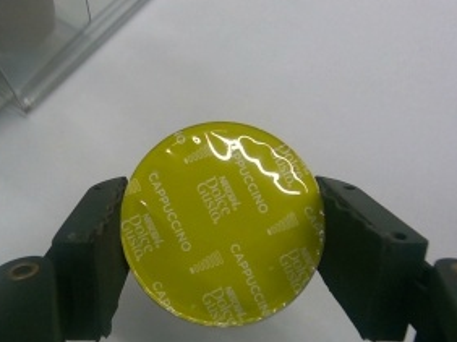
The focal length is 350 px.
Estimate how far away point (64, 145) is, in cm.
17.1
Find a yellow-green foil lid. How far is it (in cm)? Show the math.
Position in the image: (221, 216)
Edge pixels: (222, 122), (222, 324)
Span in the image = 324 − 122 = 202 px
Physical span ≈ 5.0 cm
Depth = focal length × physical span / span in the image = 350 × 5.0 / 202 = 8.7 cm
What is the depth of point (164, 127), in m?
0.180
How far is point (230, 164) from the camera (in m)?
0.089
